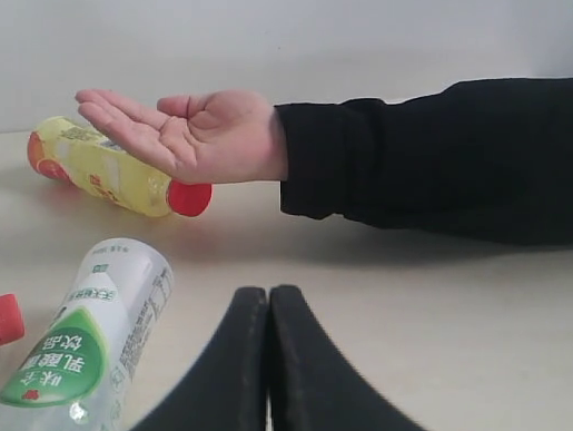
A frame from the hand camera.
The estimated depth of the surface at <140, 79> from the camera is 64.3 centimetres.
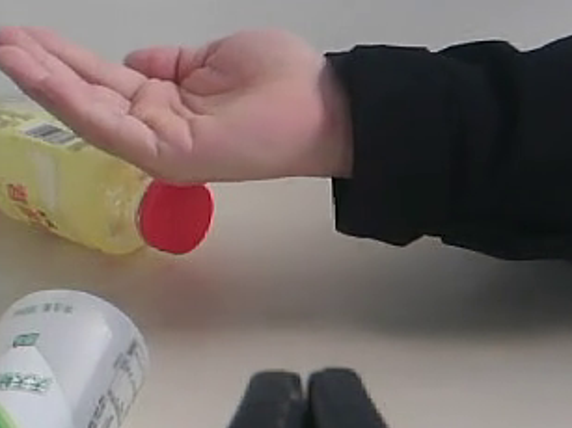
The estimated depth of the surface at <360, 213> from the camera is 37.1 centimetres.
